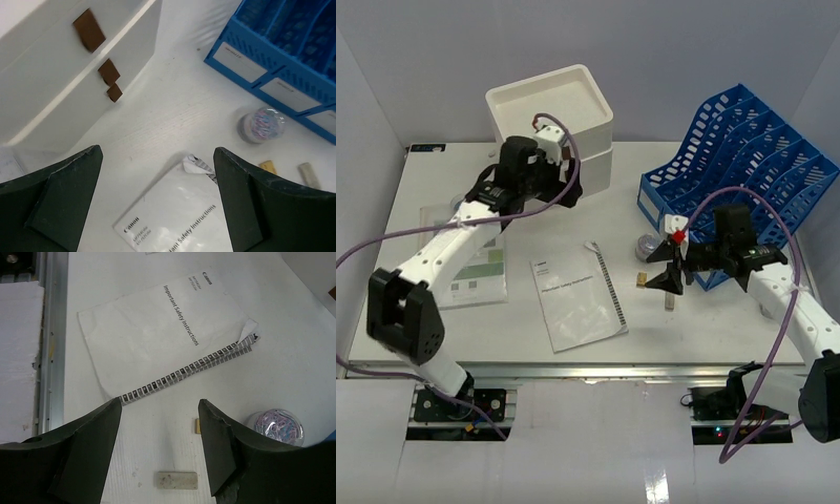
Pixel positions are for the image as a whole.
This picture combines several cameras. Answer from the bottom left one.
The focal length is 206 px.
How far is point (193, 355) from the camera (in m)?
0.314
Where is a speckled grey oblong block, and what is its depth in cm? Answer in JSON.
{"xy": [178, 480], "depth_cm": 27.3}
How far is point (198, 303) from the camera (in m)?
0.357
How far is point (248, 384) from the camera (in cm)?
32.4
